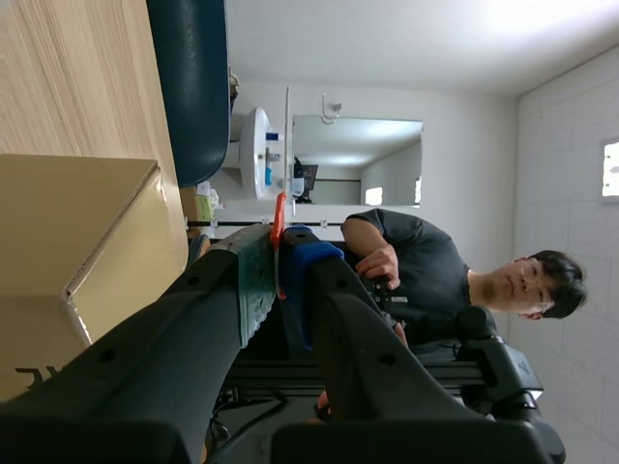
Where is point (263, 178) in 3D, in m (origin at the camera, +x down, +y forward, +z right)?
(-0.344, 2.533, -0.345)

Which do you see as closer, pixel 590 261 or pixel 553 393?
pixel 590 261

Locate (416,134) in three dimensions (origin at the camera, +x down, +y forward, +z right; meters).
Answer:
(-0.690, 2.741, 0.733)

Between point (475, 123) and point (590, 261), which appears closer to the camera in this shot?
point (590, 261)

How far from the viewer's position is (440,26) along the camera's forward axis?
1843mm

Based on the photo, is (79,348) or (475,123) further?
(475,123)

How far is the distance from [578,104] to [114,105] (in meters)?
2.544

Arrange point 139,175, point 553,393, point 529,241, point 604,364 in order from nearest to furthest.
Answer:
point 139,175 < point 604,364 < point 553,393 < point 529,241

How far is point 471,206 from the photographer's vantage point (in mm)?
2714

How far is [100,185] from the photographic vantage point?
176 mm

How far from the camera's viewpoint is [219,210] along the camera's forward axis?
240.0 cm

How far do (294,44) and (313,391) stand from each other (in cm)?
186.7

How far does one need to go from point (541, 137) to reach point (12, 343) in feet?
9.431

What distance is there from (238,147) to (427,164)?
132.3 cm

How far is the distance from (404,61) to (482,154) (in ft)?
3.040

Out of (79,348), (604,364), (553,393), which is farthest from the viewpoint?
(553,393)

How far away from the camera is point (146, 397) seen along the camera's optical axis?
2.40 inches

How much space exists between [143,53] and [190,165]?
0.620 ft

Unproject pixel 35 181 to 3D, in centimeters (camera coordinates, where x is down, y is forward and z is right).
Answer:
(-2.3, 17.5, -13.1)

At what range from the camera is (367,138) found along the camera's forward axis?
111.69 inches

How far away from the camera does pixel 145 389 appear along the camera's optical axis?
0.061 metres

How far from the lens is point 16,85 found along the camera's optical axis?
0.774 feet

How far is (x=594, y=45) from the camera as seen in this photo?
6.396 ft
